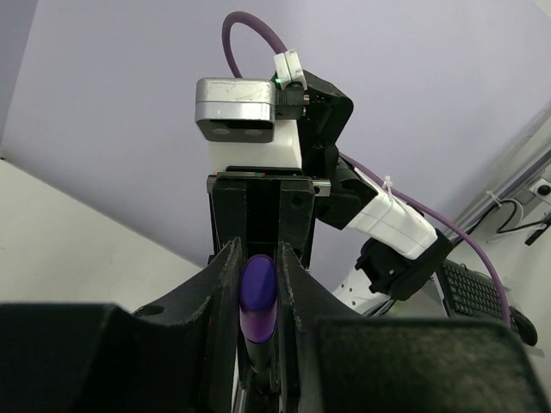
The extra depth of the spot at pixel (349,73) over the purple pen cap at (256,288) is 566 mm.
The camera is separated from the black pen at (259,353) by 170 mm.
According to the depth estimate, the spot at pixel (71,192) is 826 mm from the camera.
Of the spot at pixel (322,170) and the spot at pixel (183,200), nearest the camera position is the spot at pixel (322,170).
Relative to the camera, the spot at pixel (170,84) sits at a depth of 707 mm.
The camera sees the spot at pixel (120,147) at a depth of 772 mm.
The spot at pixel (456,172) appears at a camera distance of 784 mm.
